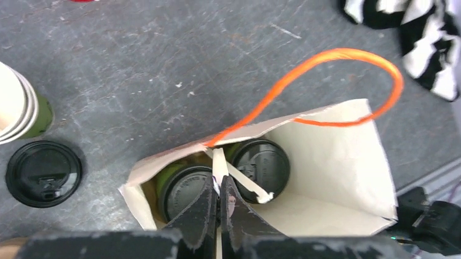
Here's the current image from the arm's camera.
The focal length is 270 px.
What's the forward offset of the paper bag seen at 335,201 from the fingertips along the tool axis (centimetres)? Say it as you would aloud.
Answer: six centimetres
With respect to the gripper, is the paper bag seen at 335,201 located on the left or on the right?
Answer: right
